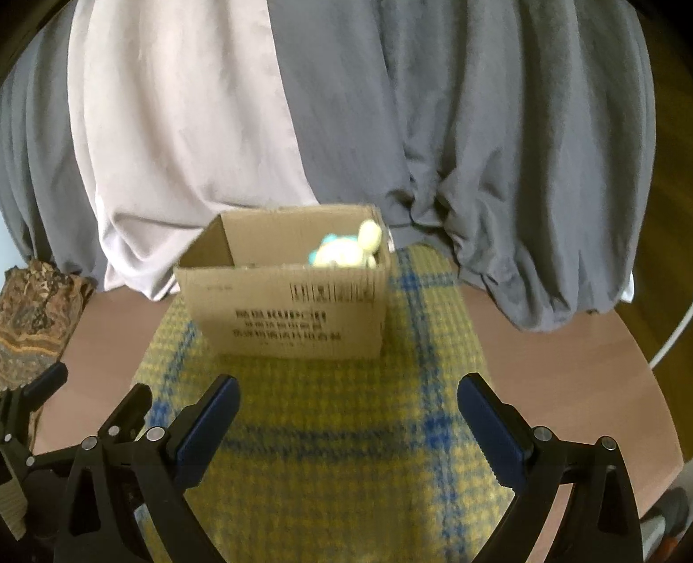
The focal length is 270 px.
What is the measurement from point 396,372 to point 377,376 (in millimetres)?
25

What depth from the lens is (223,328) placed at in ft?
1.003

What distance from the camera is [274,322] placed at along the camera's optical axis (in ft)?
0.961

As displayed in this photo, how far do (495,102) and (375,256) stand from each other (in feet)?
0.899

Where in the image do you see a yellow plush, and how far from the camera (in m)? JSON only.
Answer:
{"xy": [366, 240], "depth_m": 0.285}

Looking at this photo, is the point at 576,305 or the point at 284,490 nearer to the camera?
the point at 284,490

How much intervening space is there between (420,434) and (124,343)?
49.5 cm

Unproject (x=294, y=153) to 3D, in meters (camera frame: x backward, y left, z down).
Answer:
(-0.452, 0.093, -0.232)

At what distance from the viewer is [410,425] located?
26.7 centimetres

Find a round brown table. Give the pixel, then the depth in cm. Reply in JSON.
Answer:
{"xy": [566, 371], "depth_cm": 30.3}

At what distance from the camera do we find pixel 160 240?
0.431 meters

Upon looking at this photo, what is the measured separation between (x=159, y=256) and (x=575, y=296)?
72.8 cm

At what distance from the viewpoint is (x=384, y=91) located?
30.4 cm

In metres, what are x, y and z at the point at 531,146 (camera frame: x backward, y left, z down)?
(-0.347, -0.313, -0.236)

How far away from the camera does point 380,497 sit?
0.674ft

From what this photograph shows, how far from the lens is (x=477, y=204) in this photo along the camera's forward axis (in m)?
0.426

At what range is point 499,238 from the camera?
424mm

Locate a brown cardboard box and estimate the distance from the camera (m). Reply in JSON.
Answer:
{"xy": [291, 313], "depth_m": 0.282}

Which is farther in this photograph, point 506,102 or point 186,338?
point 186,338

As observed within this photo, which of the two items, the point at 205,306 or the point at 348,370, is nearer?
the point at 205,306
